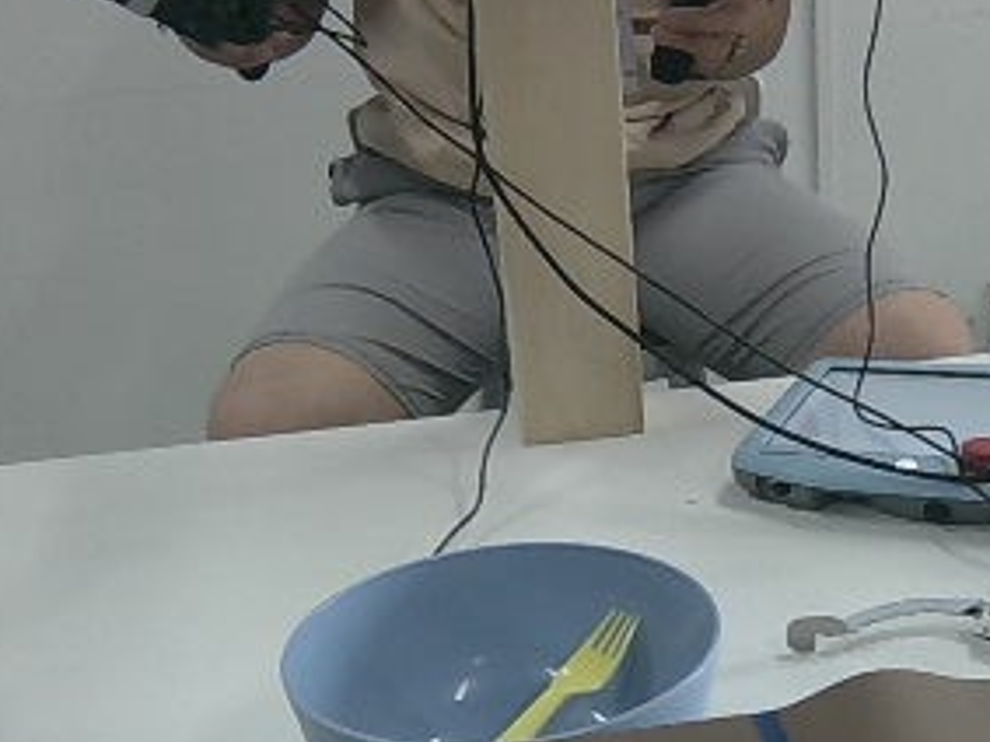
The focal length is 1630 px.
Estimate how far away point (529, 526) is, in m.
1.033
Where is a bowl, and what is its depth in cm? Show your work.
Position in the image: (418, 663)
Opposite edges: (281, 676), (714, 615)
Size in the image = sqrt((714 - 281)^2 + (676 - 615)^2) = 437 px
Physical size ≈ 19.7 cm
Depth = focal length * physical size / size in the image = 1630 * 19.7 / 437 = 73.5 cm
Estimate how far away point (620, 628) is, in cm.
75.9
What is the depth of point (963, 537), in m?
1.000
